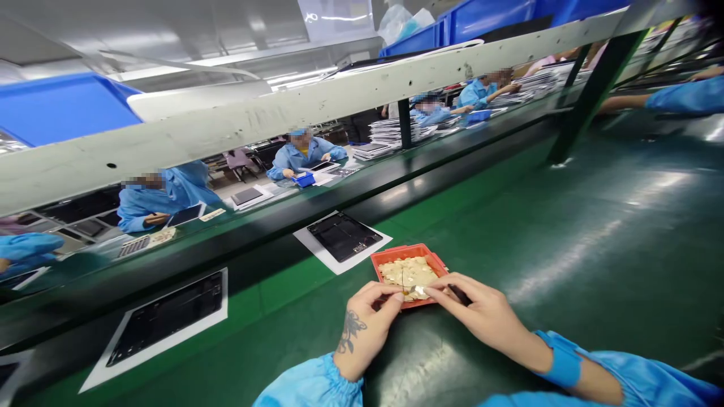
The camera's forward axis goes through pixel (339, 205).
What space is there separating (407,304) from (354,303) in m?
0.152

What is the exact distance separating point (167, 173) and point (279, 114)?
1.324 meters

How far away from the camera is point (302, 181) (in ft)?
3.442

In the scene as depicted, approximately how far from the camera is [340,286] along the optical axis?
1.374ft

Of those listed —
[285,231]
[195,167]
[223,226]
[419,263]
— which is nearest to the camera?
[419,263]

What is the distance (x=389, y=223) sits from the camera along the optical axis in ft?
1.901

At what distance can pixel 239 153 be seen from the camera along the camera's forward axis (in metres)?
3.939

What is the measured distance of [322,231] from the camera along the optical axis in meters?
0.633

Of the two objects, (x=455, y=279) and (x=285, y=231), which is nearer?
(x=455, y=279)

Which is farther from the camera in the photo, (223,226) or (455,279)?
(223,226)

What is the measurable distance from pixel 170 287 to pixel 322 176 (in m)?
0.912

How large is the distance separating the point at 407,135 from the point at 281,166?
916 millimetres

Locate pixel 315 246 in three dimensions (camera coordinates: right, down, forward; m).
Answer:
(-0.075, 0.173, 0.567)

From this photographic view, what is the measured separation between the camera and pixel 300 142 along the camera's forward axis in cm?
130.9

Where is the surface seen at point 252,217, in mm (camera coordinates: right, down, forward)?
(-463, 90, 965)

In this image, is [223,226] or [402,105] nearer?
[223,226]

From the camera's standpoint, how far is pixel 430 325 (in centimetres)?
33.6

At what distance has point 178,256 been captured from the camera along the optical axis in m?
0.727

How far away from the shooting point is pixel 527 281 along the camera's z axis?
12.83 inches

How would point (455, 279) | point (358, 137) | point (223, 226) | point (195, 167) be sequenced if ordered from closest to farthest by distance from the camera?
point (455, 279) < point (223, 226) < point (195, 167) < point (358, 137)

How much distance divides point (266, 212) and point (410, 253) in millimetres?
797

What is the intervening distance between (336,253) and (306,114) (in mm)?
448

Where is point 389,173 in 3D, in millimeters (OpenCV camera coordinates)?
(344, -281, 1218)
